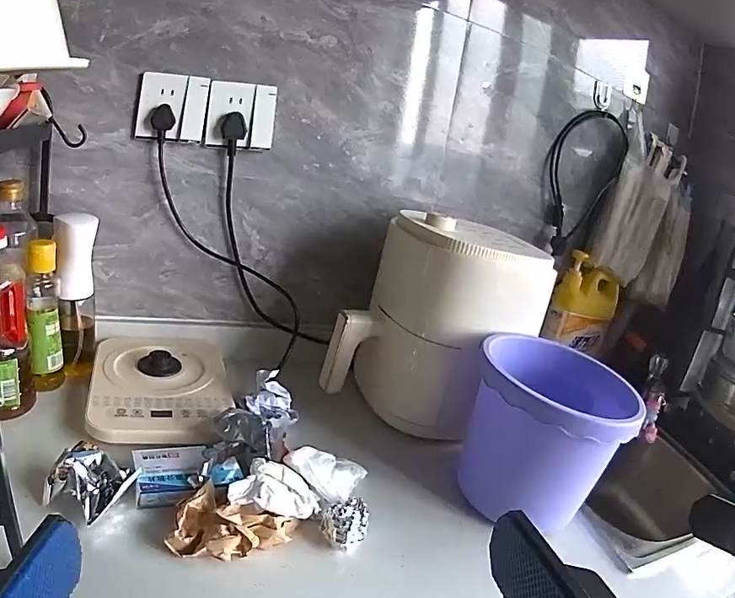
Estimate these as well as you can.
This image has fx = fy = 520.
(1) What is the true 3D distance from point [590, 584] to point [628, 250]?
a: 907 millimetres b: 295 millimetres c: 517 millimetres
Solution: a
(2) What's the camera depth reading for point [178, 328]?
a: 4509 millimetres b: 1298 millimetres c: 696 millimetres d: 2419 millimetres
Solution: c
(3) I want to know how far point [628, 105] is from the camera.
a: 6437 millimetres b: 1666 millimetres c: 3275 millimetres d: 848 millimetres
Solution: d
(4) How far away from the viewer does point [503, 4] sit?
a: 2300 millimetres b: 700 millimetres c: 4170 millimetres d: 1269 millimetres
Solution: b
(5) what depth is point [628, 250] at
a: 1302 millimetres b: 860 millimetres
Solution: b
